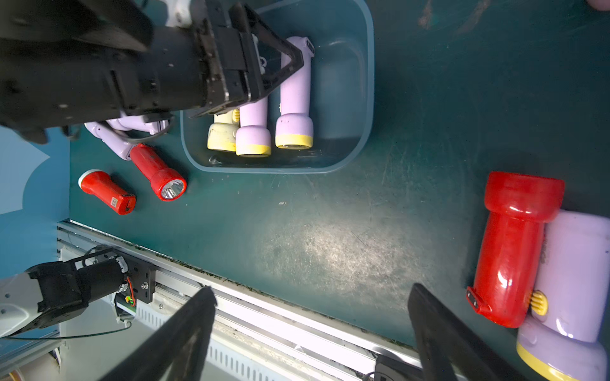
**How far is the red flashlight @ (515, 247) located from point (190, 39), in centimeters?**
I'd say 29.4cm.

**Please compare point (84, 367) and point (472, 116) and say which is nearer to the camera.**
Point (472, 116) is closer to the camera.

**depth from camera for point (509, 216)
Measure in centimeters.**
It's roughly 17.5cm from the lens.

